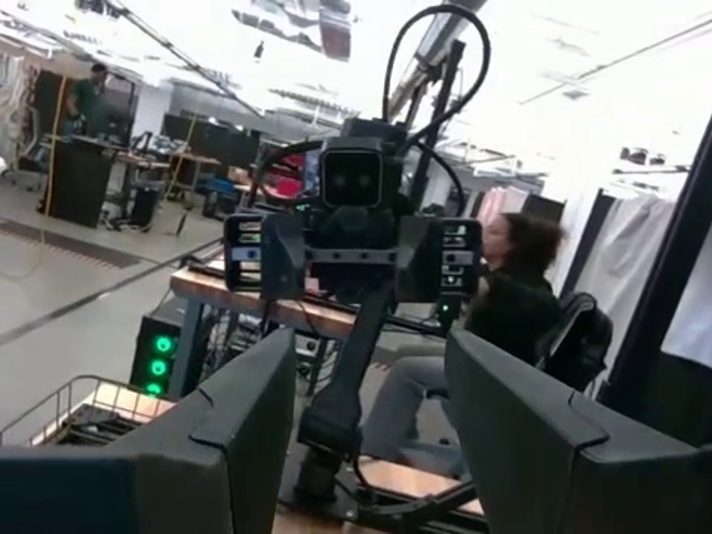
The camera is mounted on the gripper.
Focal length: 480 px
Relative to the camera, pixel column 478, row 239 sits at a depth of 0.36 m.
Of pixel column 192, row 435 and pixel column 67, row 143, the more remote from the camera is pixel column 67, row 143.
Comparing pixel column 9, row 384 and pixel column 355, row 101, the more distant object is pixel column 355, row 101.
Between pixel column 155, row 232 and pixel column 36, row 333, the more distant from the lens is pixel column 155, row 232.
